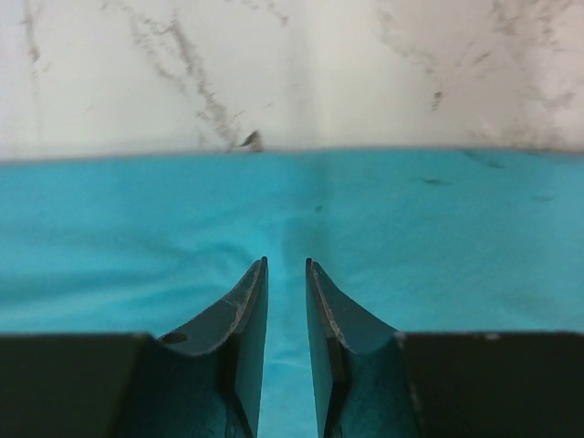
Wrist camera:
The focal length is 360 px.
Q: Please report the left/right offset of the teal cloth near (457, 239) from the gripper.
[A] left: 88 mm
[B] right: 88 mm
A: B
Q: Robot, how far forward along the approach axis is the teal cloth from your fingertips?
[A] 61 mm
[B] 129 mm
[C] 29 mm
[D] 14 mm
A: C
